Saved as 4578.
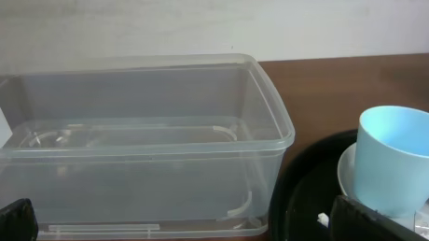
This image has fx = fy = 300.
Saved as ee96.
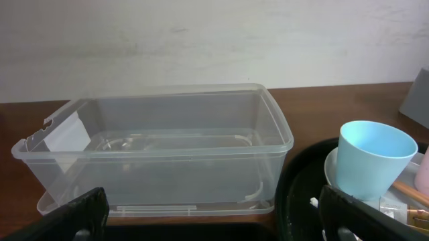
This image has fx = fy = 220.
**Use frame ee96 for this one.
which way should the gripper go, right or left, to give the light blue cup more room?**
Left.

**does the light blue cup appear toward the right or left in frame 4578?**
Right.

